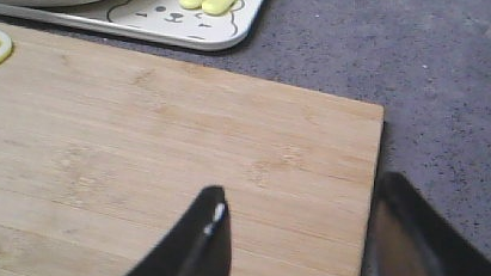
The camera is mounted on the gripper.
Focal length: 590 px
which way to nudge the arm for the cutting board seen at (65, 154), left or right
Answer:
Left
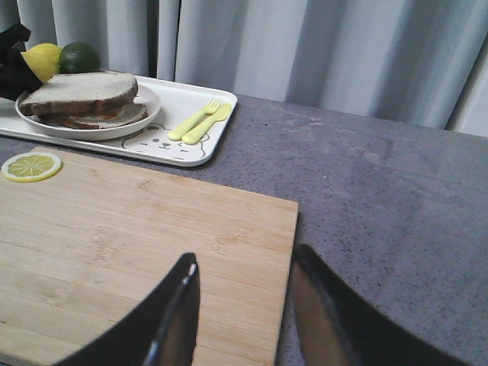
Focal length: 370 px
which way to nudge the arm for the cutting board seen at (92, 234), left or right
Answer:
Left
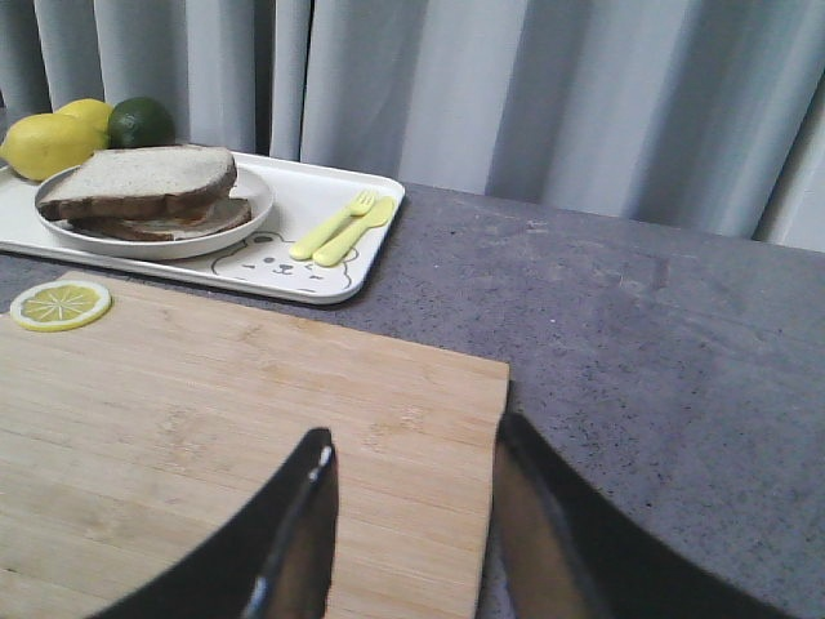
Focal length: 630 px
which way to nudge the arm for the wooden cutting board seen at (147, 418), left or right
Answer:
Left
